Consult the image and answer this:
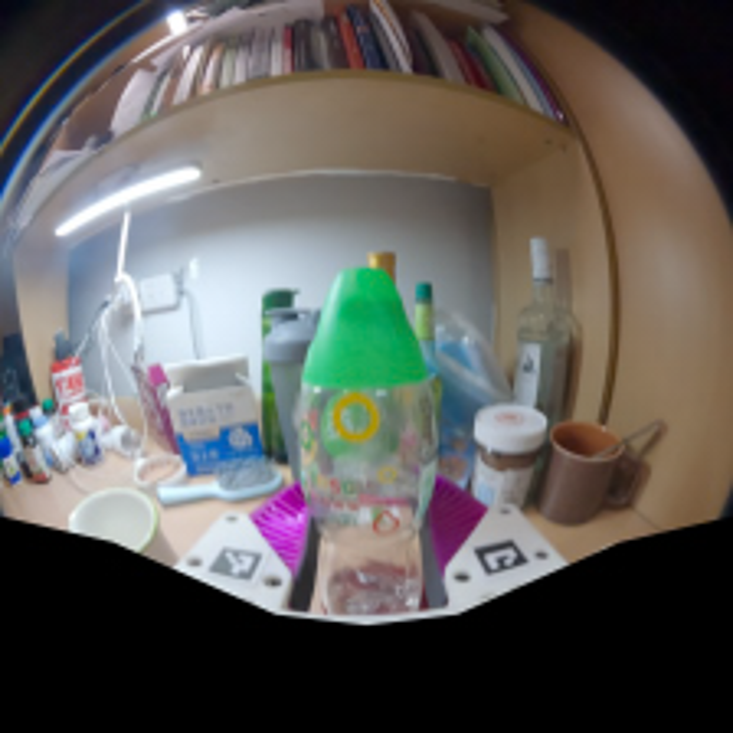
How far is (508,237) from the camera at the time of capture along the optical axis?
0.423 meters

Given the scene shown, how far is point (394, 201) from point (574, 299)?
413 mm

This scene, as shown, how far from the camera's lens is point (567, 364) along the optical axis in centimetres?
31.1

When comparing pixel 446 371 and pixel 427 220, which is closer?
pixel 446 371

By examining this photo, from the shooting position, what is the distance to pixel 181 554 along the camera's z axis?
190 mm

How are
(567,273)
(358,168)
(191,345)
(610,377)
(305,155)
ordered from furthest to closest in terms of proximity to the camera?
(191,345), (358,168), (305,155), (567,273), (610,377)

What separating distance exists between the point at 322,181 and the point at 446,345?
435mm

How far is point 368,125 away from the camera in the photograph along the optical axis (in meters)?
0.250

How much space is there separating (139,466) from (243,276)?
0.413 metres

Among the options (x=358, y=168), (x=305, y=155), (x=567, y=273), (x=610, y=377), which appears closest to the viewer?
(x=610, y=377)

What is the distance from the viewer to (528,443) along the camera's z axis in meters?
0.234

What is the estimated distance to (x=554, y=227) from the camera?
0.303 metres

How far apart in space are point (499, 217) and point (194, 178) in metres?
0.526

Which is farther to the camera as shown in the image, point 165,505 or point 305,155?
point 305,155

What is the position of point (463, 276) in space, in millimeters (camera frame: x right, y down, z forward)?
(211, -194, 584)

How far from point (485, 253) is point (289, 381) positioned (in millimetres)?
533

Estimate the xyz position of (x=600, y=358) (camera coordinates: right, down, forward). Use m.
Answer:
(0.285, -0.008, 0.260)

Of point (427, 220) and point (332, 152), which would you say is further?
point (427, 220)

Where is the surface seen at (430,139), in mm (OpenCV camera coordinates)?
(83, -296, 279)

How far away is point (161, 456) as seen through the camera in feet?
1.155

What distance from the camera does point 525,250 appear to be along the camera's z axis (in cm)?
38.5

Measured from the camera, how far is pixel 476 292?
596 millimetres

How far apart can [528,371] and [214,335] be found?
1.871ft
